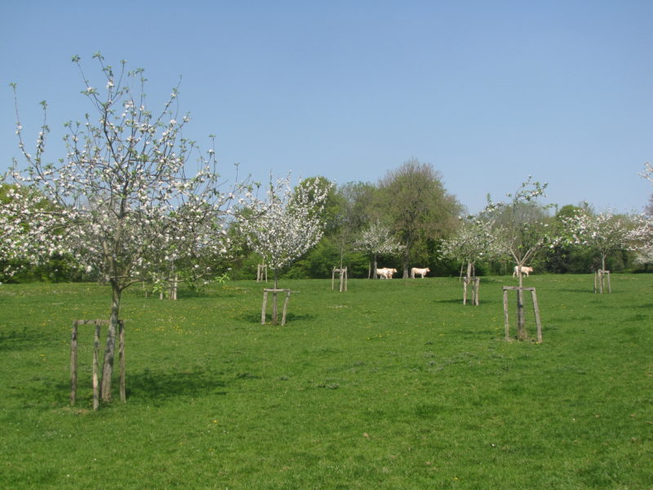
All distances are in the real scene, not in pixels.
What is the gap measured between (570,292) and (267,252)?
2653cm

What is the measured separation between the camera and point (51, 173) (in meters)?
14.0

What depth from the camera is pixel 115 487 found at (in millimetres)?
9125

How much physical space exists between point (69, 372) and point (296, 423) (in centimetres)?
894

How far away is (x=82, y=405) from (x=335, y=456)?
711 centimetres

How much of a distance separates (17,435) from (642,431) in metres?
12.4

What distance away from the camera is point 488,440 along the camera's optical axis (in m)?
11.0

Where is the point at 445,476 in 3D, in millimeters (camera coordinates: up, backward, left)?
(-3800, -9289, -1950)

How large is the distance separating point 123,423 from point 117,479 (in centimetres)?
326

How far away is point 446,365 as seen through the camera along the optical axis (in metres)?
17.6

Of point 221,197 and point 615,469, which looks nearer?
point 615,469

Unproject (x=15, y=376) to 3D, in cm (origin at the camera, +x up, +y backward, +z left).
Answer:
(-391, -1677, 920)

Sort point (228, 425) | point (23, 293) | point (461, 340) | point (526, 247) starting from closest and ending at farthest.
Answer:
point (228, 425), point (461, 340), point (526, 247), point (23, 293)

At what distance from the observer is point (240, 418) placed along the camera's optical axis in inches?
509

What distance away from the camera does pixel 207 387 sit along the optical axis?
52.3ft

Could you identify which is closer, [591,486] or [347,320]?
[591,486]

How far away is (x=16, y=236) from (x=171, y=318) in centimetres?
1692

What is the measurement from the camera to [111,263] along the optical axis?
13.7 meters

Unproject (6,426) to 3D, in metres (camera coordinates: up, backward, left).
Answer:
(-3.92, -12.21, 6.92)

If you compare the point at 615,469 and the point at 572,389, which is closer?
the point at 615,469

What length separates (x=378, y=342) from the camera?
22578 millimetres

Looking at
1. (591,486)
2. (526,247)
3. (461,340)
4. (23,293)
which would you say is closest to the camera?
(591,486)

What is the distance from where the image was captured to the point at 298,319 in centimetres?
3108
